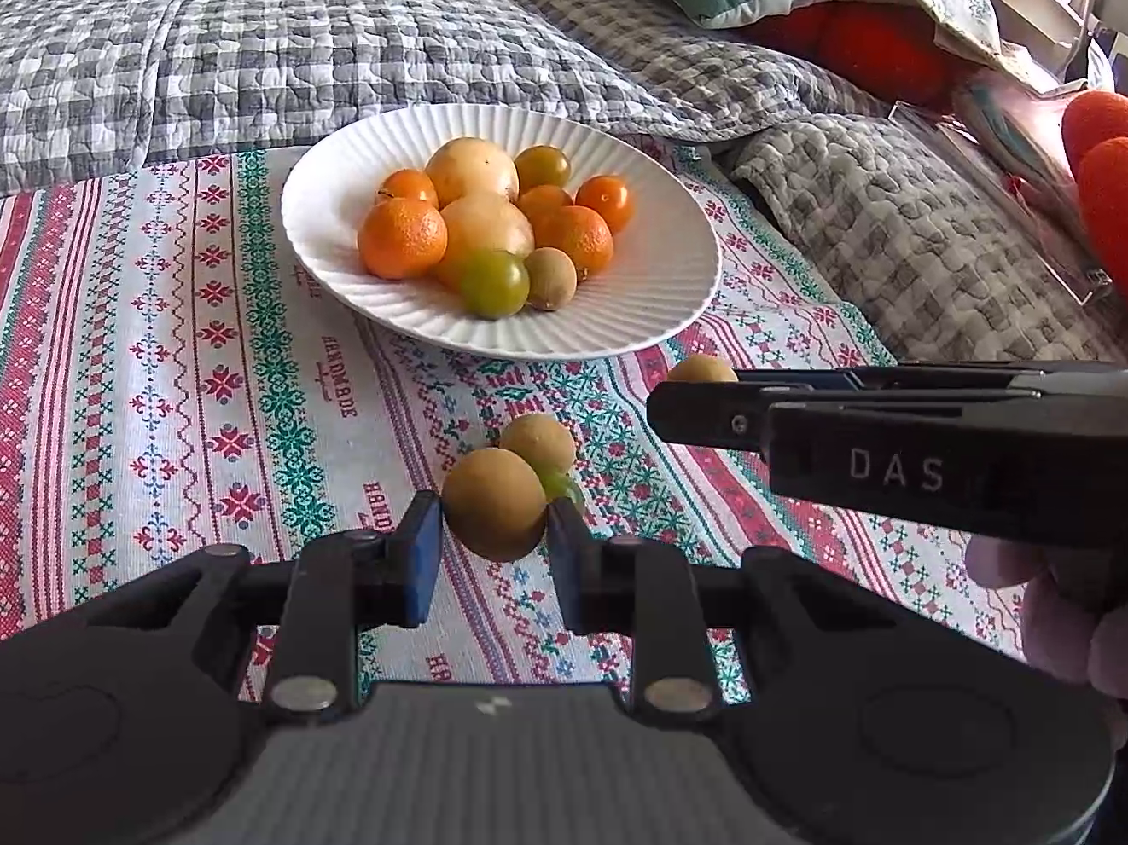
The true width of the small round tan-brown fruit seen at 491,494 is 2.7cm.
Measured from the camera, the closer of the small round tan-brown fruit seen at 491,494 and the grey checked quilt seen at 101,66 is the small round tan-brown fruit.
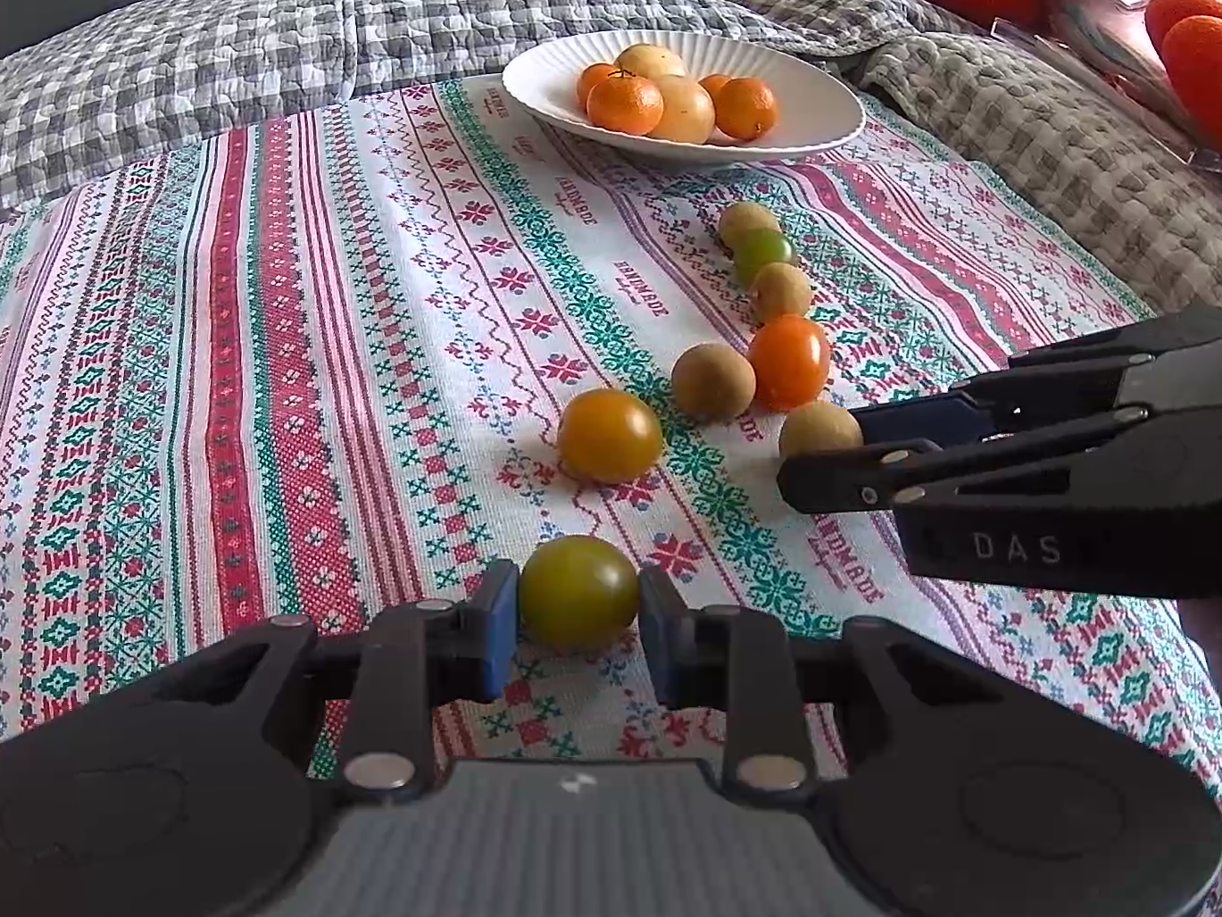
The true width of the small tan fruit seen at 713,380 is 2.8cm.
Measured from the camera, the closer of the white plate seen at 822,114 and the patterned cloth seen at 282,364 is the patterned cloth.
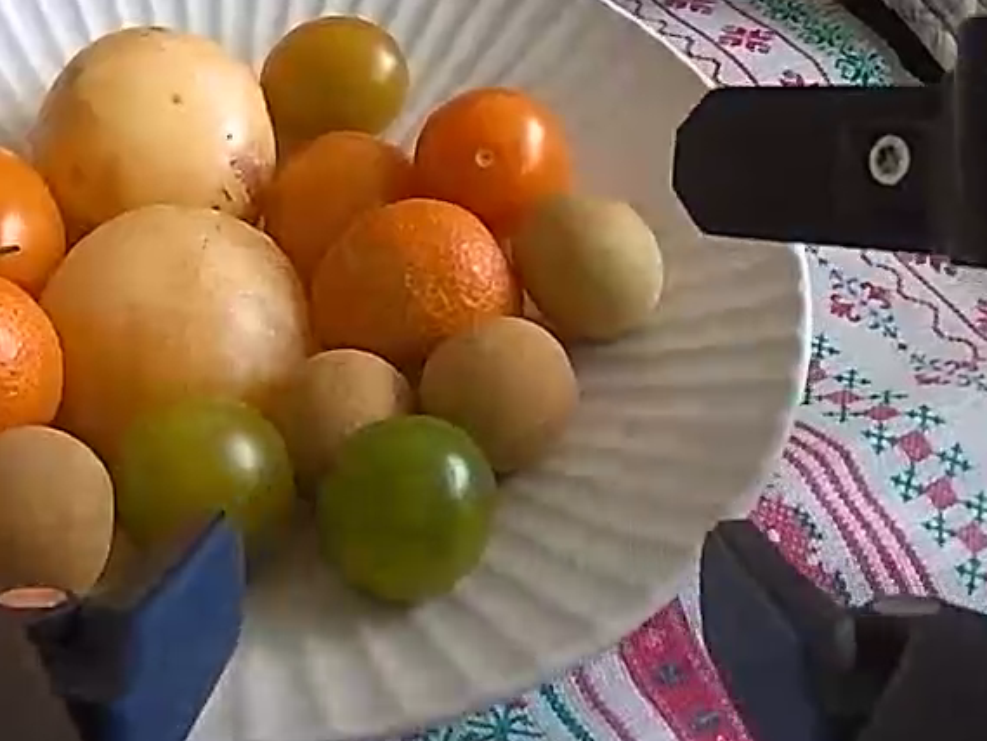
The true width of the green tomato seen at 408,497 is 2.5cm.
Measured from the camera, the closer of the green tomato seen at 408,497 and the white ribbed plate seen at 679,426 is the green tomato.
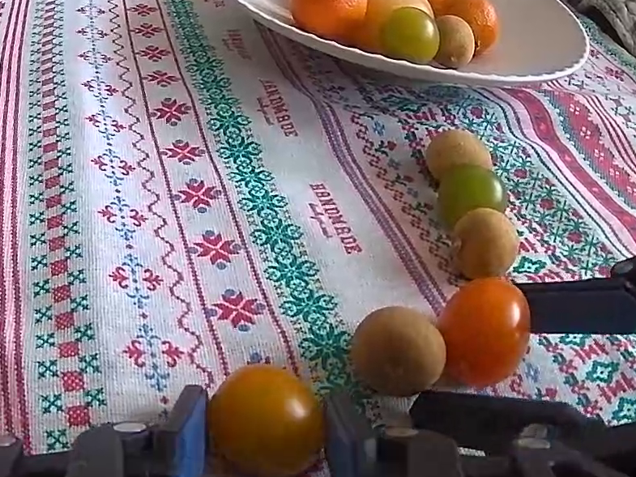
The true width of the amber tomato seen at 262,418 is 3.0cm.
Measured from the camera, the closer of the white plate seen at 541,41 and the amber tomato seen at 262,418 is the amber tomato.
